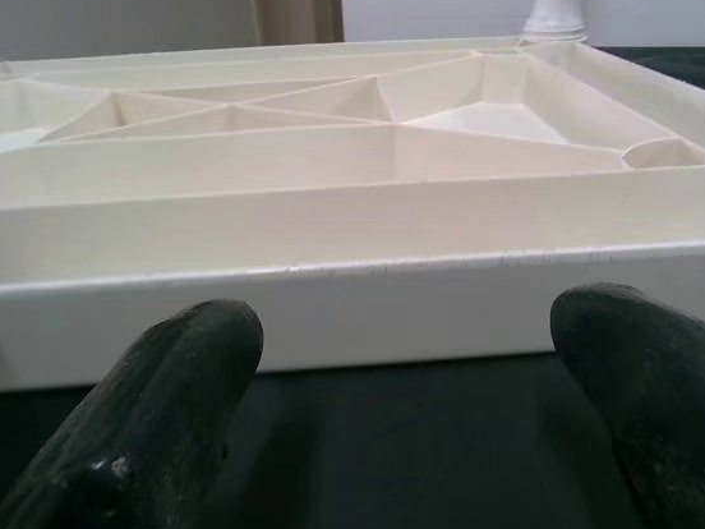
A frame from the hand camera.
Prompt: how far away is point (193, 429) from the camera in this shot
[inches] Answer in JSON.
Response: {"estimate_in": 3}

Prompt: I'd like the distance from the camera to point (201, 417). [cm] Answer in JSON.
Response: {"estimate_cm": 7}

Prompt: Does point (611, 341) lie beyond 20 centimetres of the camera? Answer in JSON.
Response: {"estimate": false}

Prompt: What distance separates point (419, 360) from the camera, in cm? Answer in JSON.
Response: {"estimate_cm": 14}

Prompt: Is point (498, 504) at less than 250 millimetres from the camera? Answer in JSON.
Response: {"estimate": true}

